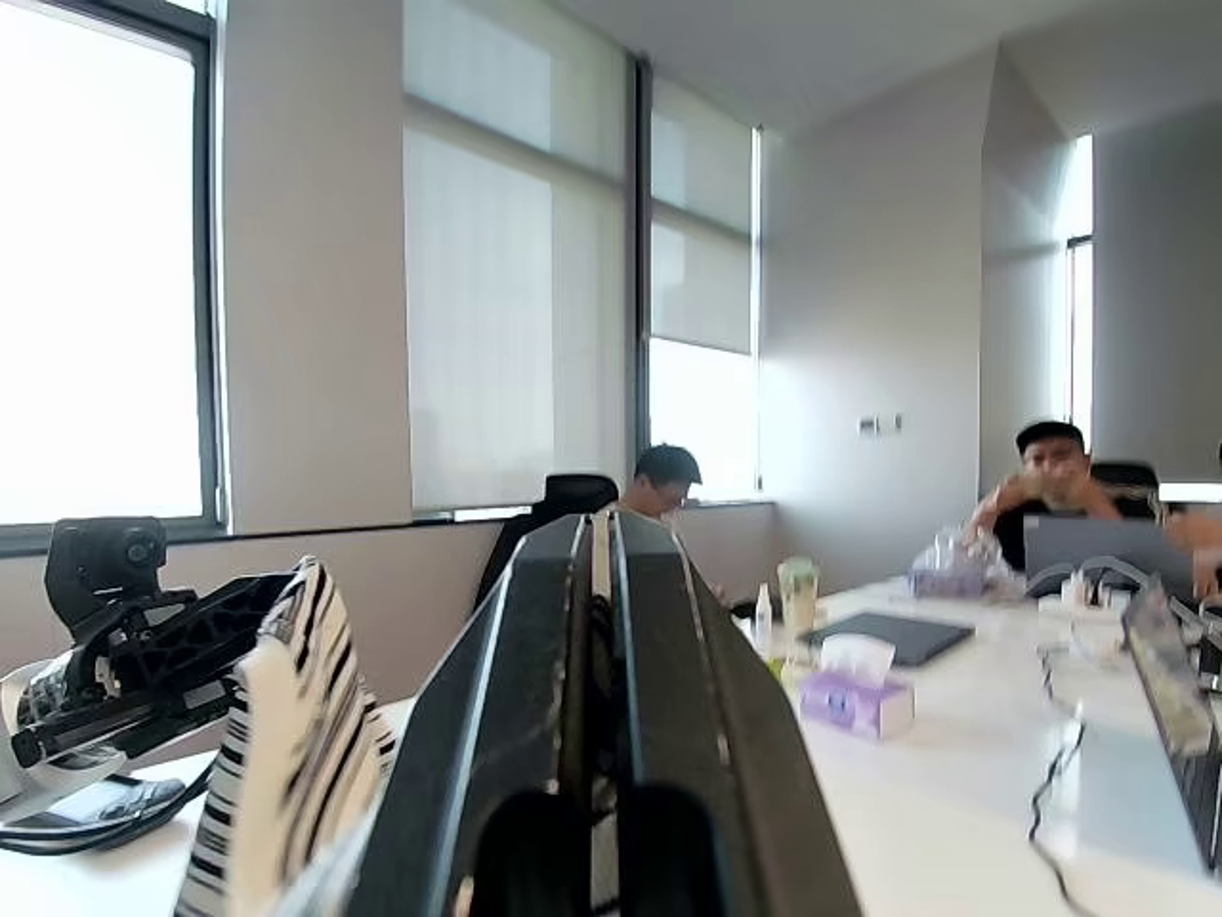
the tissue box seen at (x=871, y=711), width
~6.5 cm

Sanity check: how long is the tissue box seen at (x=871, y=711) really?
~15.2 cm

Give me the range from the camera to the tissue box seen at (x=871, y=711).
~76.2 cm

